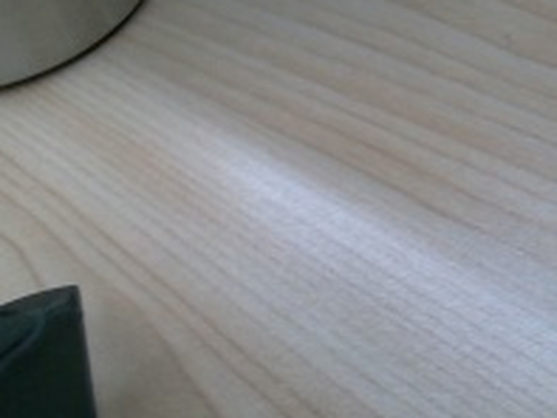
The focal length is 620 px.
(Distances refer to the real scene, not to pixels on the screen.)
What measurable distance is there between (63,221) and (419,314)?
0.067 m

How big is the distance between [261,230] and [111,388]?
1.46 inches

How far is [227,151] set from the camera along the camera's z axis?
0.123 metres

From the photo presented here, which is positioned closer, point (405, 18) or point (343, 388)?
point (343, 388)

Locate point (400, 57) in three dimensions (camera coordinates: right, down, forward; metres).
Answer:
(0.026, -0.032, 0.133)

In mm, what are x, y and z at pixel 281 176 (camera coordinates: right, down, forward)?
(1, -6, 119)

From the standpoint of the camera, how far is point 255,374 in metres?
0.098

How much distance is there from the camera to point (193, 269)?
0.110 meters

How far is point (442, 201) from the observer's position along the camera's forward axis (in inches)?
4.46

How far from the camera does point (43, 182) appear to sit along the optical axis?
122mm

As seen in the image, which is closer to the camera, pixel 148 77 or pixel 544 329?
pixel 544 329

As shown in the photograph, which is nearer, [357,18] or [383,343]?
[383,343]

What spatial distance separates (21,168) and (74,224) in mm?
18

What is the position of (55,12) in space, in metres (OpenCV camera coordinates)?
(-0.042, -0.038, 0.125)

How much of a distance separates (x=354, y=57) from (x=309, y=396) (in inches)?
2.92

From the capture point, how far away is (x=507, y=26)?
0.136 meters

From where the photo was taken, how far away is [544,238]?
108 mm

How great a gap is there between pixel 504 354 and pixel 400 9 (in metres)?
0.083

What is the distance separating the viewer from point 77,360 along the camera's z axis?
79 mm

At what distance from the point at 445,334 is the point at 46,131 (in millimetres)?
88

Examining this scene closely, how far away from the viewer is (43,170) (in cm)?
12.4
